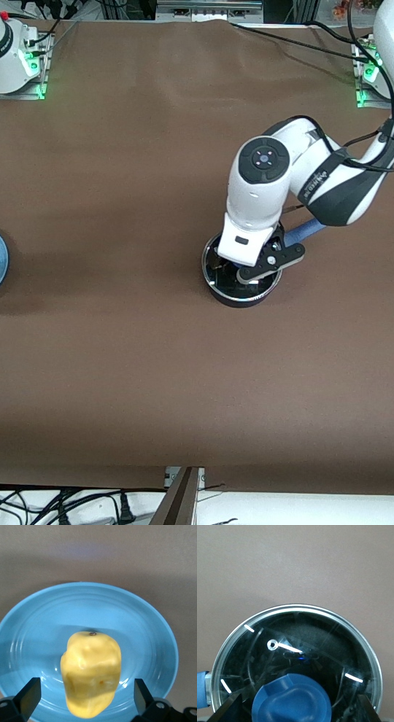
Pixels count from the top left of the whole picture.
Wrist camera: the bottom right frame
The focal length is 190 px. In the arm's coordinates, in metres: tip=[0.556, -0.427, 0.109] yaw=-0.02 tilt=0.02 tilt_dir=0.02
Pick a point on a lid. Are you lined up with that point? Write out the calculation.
Lid: pixel (301, 653)
Spot straight below the gripper: (300, 698)
Gap right in the picture ≈ 0.000 m
Gap up in the picture ≈ 0.031 m
Picture right, in the arm's axes = (cos(yaw), sin(yaw)) = (cos(-0.02), sin(-0.02)) = (1.000, -0.020)
Picture up, in the arm's axes = (-sin(yaw), cos(yaw)) = (0.020, 1.000)
Move = gap right × picture right + gap up × picture up = 0.000 × (1.000, -0.020) + 0.031 × (0.020, 1.000) = (0.001, 0.031) m
Target = tip + move = (0.556, -0.427) + (0.001, 0.031) = (0.557, -0.396) m
Distance to move = √(0.001² + 0.031²) = 0.031 m
Lined up (within 0.02 m)? 0.031 ≥ 0.02, so no
